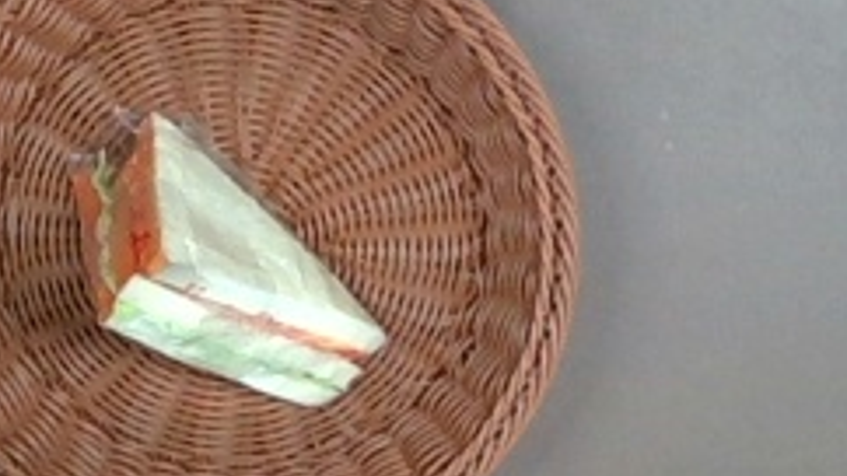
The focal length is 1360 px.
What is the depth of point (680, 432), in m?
0.644
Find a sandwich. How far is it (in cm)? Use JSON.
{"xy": [197, 274], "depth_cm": 50.3}
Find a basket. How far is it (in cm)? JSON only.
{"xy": [285, 22], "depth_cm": 59.6}
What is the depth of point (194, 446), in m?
0.628
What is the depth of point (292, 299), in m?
0.546
